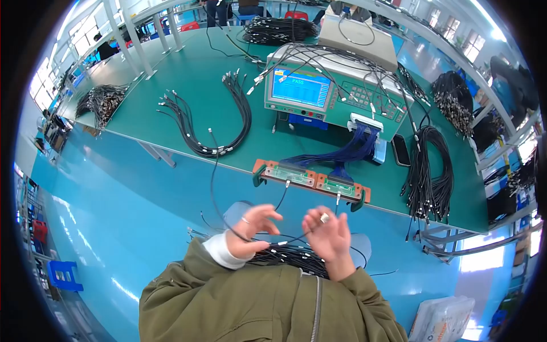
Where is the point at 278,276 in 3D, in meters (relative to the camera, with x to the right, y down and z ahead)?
(-0.007, 0.176, 0.265)

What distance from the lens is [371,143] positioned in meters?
0.436

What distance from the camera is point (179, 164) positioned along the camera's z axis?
1.246 metres

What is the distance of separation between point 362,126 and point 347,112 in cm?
6.2

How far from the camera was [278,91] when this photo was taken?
459 millimetres

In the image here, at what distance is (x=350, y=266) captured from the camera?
1.078ft

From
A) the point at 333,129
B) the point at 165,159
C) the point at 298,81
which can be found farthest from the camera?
the point at 165,159

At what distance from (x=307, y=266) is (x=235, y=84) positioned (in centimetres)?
75.0

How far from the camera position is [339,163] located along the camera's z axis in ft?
1.740

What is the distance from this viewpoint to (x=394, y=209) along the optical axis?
0.493 m

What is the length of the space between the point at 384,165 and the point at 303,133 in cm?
31.3

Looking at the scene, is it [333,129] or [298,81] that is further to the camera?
[333,129]

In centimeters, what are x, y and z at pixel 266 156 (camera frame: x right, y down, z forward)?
(-5.2, -5.7, 52.8)

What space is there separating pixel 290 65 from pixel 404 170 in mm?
540

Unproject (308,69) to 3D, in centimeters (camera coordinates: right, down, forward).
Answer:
(6.7, -27.7, 39.5)

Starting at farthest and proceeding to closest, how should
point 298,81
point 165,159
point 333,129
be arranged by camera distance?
point 165,159 > point 333,129 > point 298,81

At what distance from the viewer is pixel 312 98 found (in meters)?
0.454

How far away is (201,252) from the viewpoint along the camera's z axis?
0.293 meters

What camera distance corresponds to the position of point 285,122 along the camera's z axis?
0.593 metres

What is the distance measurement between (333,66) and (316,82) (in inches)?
2.61

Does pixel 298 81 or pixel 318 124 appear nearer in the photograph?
pixel 298 81

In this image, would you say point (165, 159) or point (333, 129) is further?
point (165, 159)

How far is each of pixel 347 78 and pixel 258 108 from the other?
343 mm
